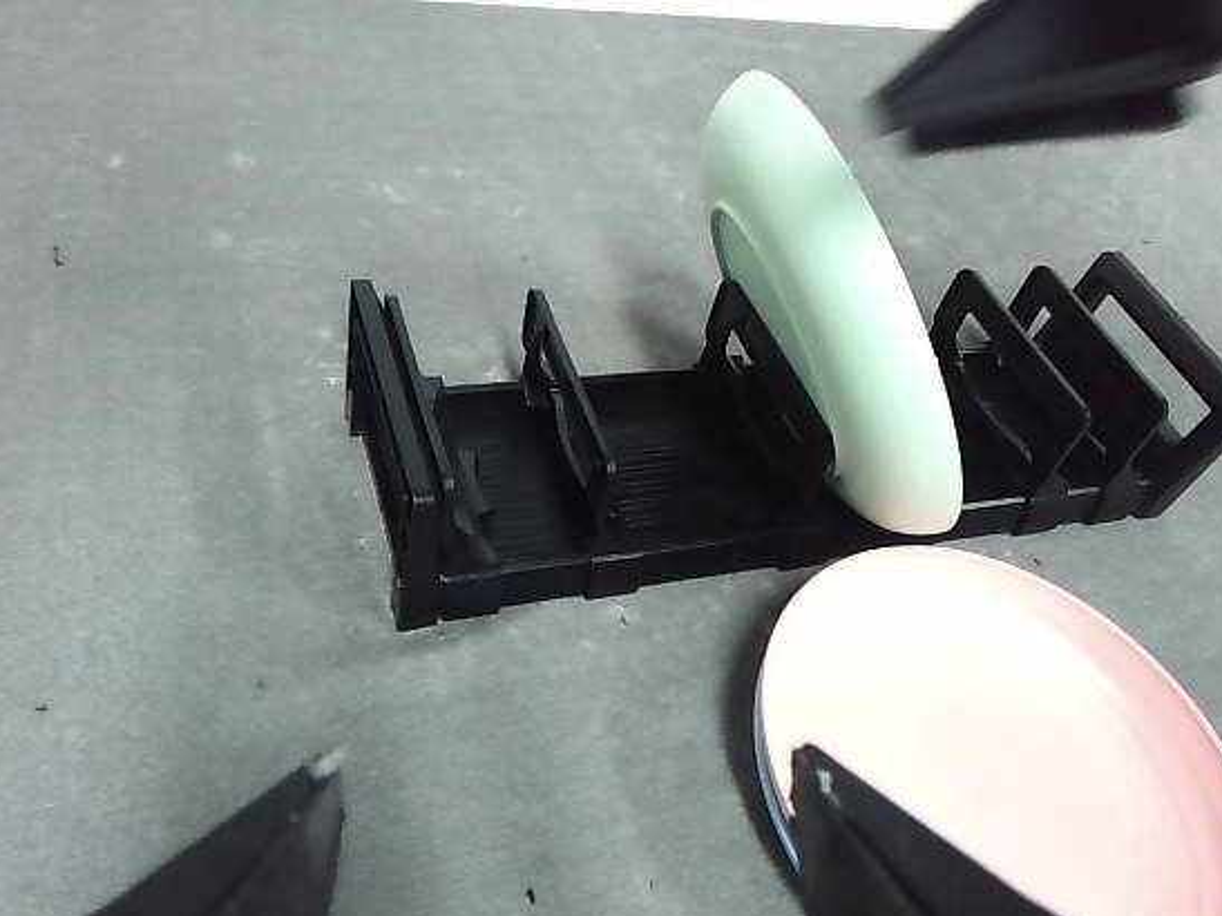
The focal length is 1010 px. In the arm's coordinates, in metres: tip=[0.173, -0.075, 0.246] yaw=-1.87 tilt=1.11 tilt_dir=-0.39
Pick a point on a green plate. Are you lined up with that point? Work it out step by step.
Green plate: pixel (832, 302)
Where the gripper would land if lowered straight down: below the image
Gap right in the image ~ 0.101 m
Gap up in the image ~ 0.227 m
Image right, in the arm's axes = (cos(yaw), sin(yaw)) = (cos(-1.87), sin(-1.87)) = (-0.295, -0.956)
Image up, in the arm's axes = (-sin(yaw), cos(yaw)) = (0.956, -0.295)
Move = gap right * image right + gap up * image up = 0.101 * (-0.295, -0.956) + 0.227 * (0.956, -0.295) = (0.187, -0.164) m
New position = tip + move = (0.173, -0.075) + (0.187, -0.164) = (0.360, -0.239) m
Length of the move = sqrt(0.187**2 + (-0.164)**2) = 0.249 m
Lined up (within 0.02 m)? 0.249 >= 0.02, so no
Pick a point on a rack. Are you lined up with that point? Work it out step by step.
Rack: pixel (599, 472)
Where the gripper would land if lowered straight down: below the image
Gap right in the image ~ 0.037 m
Gap up in the image ~ 0.217 m
Image right, in the arm's axes = (cos(yaw), sin(yaw)) = (cos(-1.87), sin(-1.87)) = (-0.295, -0.956)
Image up, in the arm's axes = (-sin(yaw), cos(yaw)) = (0.956, -0.295)
Move = gap right * image right + gap up * image up = 0.037 * (-0.295, -0.956) + 0.217 * (0.956, -0.295) = (0.197, -0.099) m
New position = tip + move = (0.173, -0.075) + (0.197, -0.099) = (0.370, -0.174) m
Length of the move = sqrt(0.197**2 + (-0.099)**2) = 0.220 m
Lined up (within 0.02 m)? 0.220 >= 0.02, so no
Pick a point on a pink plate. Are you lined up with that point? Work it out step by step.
Pink plate: pixel (1015, 749)
Where the gripper would land if lowered straight down: below the image
Gap right in the image ~ 0.219 m
Gap up in the image ~ 0.153 m
Image right, in the arm's axes = (cos(yaw), sin(yaw)) = (cos(-1.87), sin(-1.87)) = (-0.295, -0.956)
Image up, in the arm's axes = (-sin(yaw), cos(yaw)) = (0.956, -0.295)
Move = gap right * image right + gap up * image up = 0.219 * (-0.295, -0.956) + 0.153 * (0.956, -0.295) = (0.082, -0.254) m
New position = tip + move = (0.173, -0.075) + (0.082, -0.254) = (0.255, -0.329) m
Length of the move = sqrt(0.082**2 + (-0.254)**2) = 0.267 m
Lined up (within 0.02 m)? 0.267 >= 0.02, so no
